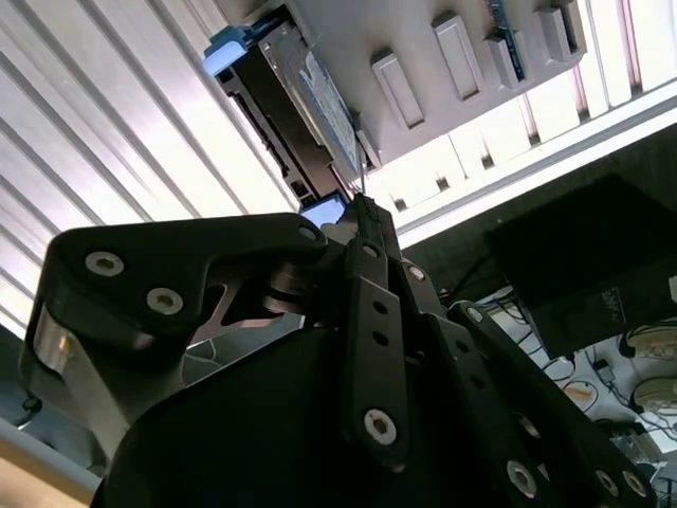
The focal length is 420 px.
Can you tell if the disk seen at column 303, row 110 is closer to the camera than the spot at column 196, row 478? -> Nope.
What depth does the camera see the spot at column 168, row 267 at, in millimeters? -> About 81 millimeters.
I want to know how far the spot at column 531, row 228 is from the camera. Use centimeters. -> About 124.0 centimeters.
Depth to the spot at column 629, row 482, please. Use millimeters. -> About 81 millimeters.
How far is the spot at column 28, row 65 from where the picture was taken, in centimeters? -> About 29.8 centimeters.
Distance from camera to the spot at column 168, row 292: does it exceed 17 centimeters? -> Nope.
